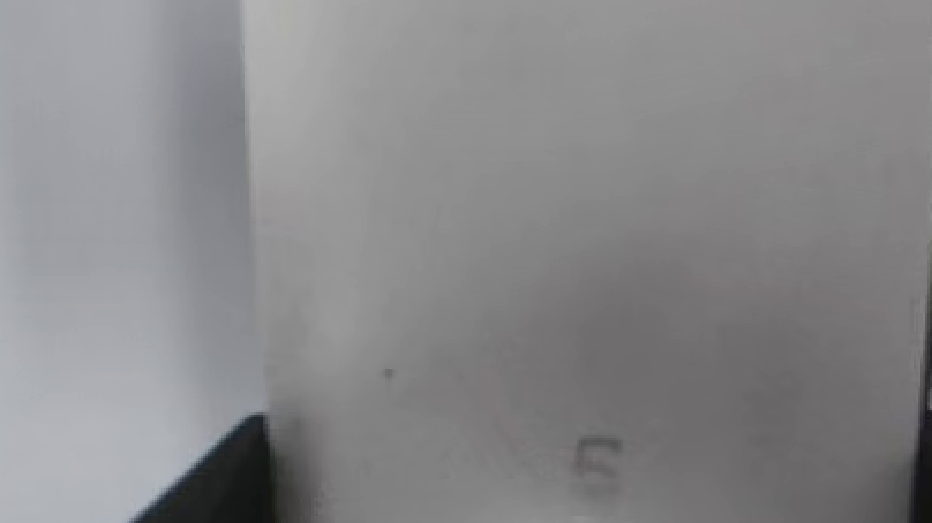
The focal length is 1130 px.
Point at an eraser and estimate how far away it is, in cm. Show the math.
Location: (596, 203)
Opposite edges: (259, 294), (928, 294)
Apparent size = 928 - 259 = 669 px
Physical size ≈ 6.0 cm
Distance from the camera = focal length · physical size / apparent size = 1130 · 6.0 / 669 = 10.1 cm
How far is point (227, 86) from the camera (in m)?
0.129
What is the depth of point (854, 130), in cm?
9.8
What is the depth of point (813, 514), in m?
0.104
